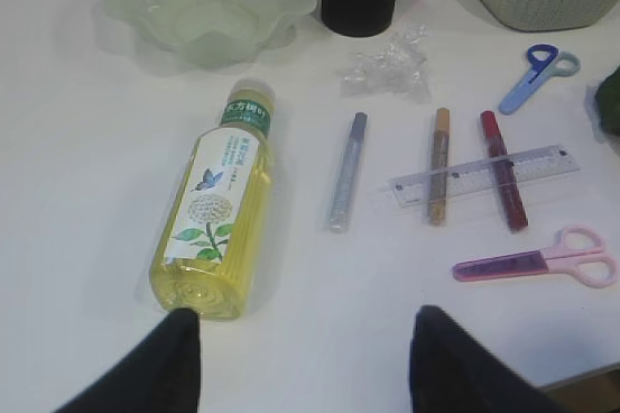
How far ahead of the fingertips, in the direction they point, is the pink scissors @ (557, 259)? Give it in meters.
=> roughly 0.273 meters
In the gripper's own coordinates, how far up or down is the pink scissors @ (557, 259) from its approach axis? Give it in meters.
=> 0.119 meters down
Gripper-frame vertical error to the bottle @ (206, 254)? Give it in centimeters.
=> 8.3 centimeters down
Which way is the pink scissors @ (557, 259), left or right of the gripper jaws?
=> right
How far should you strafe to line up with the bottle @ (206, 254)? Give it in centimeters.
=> 5.9 centimeters left
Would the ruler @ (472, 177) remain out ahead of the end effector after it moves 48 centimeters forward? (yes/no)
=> no
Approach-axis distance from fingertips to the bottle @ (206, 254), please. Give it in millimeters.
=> roughly 209 millimeters
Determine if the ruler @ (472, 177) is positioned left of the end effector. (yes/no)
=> no
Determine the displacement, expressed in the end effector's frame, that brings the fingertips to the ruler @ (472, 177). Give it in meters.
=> 0.143 meters right; 0.076 meters down; 0.336 meters forward
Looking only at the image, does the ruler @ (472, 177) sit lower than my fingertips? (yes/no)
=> no
